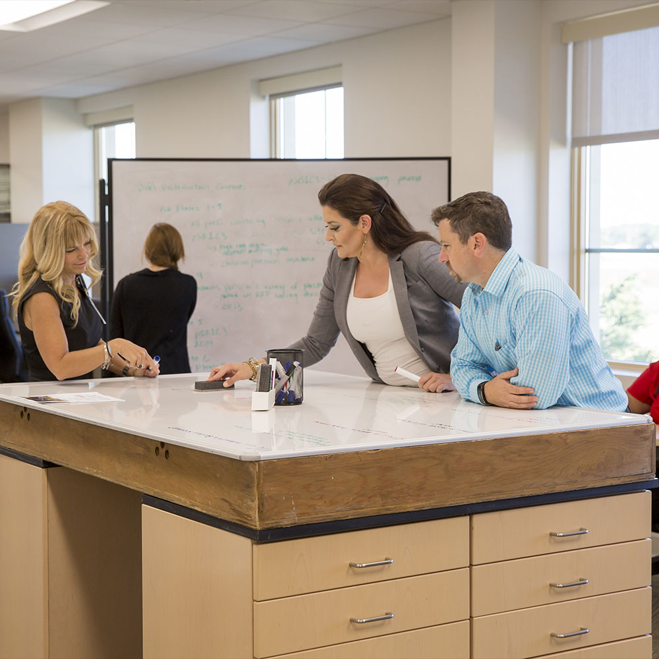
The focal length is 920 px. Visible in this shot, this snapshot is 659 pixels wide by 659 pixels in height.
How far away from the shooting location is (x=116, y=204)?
473cm

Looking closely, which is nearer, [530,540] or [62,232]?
[530,540]

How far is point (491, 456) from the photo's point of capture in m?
1.83

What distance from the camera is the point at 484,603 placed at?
1.85 metres

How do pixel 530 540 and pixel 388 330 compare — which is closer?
pixel 530 540

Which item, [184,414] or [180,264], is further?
[180,264]

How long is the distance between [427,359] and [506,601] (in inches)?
37.3

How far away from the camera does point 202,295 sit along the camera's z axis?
15.9 ft

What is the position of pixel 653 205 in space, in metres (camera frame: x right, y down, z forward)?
(1.66, -0.63, 4.70)

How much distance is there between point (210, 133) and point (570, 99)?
2.98 meters

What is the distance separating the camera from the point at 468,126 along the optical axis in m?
4.85

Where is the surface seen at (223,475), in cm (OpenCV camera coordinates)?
(-19, 27, 167)

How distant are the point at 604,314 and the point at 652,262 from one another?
39cm

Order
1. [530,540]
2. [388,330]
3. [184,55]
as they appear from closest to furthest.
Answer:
[530,540], [388,330], [184,55]

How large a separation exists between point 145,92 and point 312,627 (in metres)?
6.52

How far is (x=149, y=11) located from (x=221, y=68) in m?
1.73

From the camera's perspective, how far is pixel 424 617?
5.87ft

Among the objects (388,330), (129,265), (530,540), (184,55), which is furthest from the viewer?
(184,55)

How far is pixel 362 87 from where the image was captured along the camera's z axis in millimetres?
5809

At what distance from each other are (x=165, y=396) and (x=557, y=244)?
3122mm

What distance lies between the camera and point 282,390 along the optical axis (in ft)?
7.46

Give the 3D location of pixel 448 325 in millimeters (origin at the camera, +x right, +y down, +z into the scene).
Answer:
(357, -11, 2754)

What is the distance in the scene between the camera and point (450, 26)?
17.3 ft
